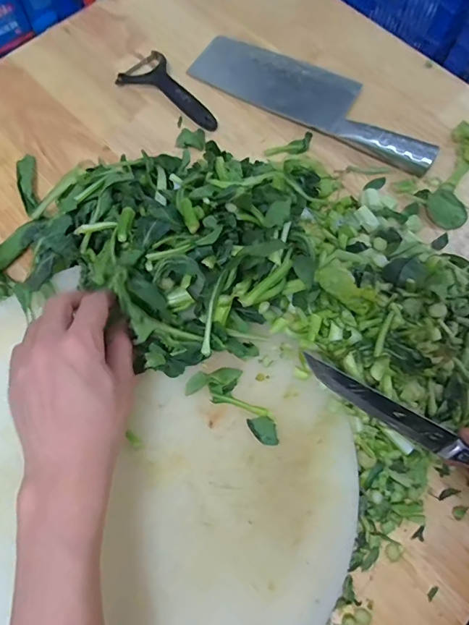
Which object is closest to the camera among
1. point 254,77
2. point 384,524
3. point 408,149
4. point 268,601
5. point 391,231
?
point 268,601

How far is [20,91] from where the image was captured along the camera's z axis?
53.6 cm

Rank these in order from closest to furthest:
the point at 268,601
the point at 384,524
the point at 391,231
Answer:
the point at 268,601 < the point at 384,524 < the point at 391,231

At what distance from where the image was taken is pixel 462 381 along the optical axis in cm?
40.1

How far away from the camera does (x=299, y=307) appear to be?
394mm

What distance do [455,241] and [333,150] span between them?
0.17m

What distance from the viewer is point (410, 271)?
403 millimetres

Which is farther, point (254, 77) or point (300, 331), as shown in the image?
point (254, 77)

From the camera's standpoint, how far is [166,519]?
34.0 centimetres

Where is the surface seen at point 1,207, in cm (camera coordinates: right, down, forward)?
(-25.7, -11.5, 47.9)

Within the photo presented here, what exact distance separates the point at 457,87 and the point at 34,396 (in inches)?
22.96

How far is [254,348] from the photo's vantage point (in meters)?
0.37

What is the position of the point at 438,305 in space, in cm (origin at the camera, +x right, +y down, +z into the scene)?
(18.8, -0.6, 40.2)

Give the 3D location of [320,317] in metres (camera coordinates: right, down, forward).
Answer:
(0.074, 0.005, 0.376)

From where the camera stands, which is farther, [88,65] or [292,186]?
[88,65]

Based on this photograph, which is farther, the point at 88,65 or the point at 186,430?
the point at 88,65

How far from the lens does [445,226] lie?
1.539ft

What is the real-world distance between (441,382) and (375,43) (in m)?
0.45

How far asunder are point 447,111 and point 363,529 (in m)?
0.48

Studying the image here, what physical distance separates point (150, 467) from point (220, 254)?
186mm

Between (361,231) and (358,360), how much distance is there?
149 millimetres

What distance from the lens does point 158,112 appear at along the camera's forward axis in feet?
1.73

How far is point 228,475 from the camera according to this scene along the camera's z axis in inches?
13.72
